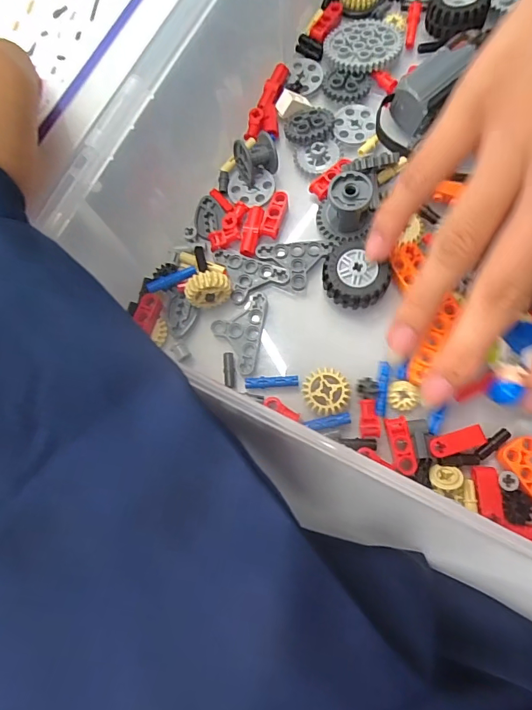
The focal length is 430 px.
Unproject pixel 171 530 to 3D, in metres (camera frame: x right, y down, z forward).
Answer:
(-0.023, 0.043, 0.103)

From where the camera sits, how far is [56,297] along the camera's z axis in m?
0.102

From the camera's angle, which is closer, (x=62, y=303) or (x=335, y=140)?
(x=62, y=303)

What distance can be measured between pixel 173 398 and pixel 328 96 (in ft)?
0.644

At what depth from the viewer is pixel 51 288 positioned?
4.03 inches

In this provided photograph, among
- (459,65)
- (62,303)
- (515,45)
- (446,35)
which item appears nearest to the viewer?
(62,303)

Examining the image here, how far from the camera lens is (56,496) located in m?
0.098

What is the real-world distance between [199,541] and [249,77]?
0.237 metres

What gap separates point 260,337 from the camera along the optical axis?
0.642 feet

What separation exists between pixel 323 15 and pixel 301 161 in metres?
0.092

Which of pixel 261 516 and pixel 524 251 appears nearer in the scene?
pixel 261 516

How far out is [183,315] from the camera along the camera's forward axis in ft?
0.658

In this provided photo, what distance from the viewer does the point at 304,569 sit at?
0.340 ft

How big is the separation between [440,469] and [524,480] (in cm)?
3.1

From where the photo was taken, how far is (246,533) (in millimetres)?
105

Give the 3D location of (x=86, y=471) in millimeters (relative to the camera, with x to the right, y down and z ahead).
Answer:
(-42, 27, 101)

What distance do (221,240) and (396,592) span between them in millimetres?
161

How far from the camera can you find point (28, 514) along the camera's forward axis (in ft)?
0.313

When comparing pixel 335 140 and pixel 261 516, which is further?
pixel 335 140

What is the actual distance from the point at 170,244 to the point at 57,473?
13.8 cm

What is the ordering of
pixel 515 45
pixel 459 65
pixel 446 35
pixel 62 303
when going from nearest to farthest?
pixel 62 303 < pixel 515 45 < pixel 459 65 < pixel 446 35

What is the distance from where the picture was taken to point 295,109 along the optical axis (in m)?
0.222

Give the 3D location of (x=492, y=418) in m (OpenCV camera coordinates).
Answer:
(0.095, 0.027, 0.179)
